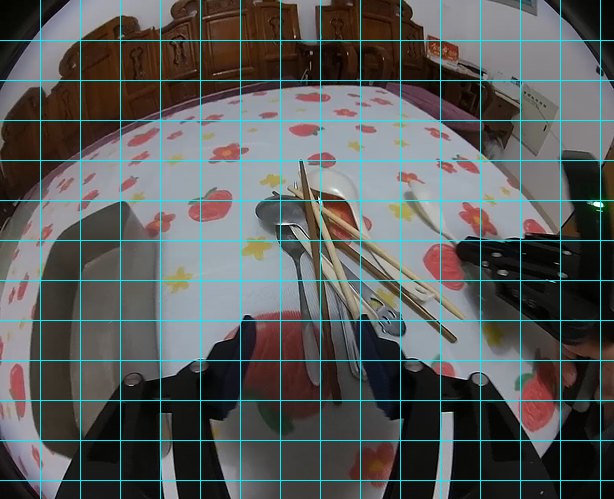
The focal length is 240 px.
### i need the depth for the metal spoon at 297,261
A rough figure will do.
about 7 inches

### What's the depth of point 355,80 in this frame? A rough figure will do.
about 22 inches

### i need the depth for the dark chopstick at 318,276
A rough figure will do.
about 7 inches

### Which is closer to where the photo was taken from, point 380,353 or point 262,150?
point 380,353

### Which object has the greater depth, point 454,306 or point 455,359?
point 454,306

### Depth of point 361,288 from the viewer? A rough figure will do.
about 7 inches

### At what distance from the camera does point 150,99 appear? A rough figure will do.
about 30 inches

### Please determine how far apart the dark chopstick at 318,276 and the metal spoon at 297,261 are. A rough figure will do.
about 1 inch

